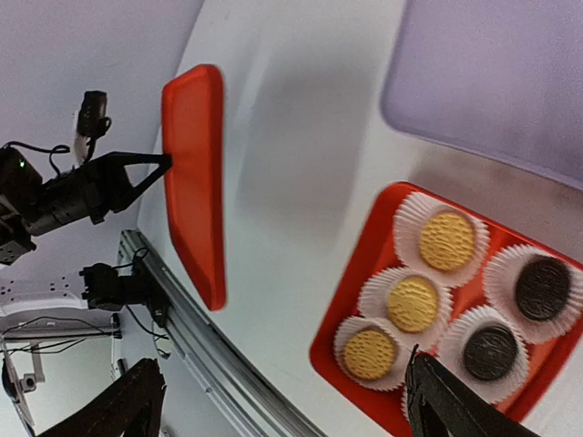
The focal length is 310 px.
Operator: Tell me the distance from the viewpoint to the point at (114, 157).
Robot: 307 millimetres
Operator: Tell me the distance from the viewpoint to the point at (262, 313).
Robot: 398 millimetres
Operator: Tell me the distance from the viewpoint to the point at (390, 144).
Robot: 287 millimetres
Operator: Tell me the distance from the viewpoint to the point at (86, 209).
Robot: 308 millimetres
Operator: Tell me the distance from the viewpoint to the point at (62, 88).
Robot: 509 millimetres
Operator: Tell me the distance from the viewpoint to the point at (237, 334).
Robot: 434 millimetres
